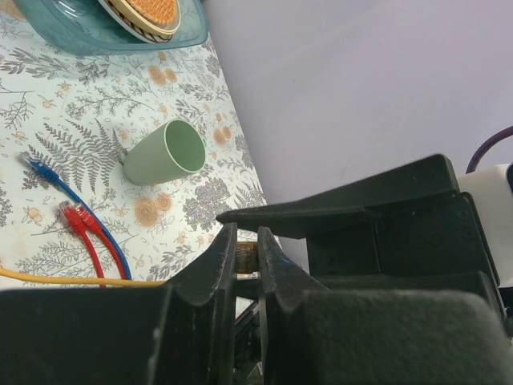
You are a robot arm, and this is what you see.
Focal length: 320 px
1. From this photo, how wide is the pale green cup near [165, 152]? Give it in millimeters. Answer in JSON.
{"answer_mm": 68}
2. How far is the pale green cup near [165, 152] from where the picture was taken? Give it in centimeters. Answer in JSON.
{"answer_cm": 39.3}
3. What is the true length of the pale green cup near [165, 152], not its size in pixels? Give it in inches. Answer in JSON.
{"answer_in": 4.7}
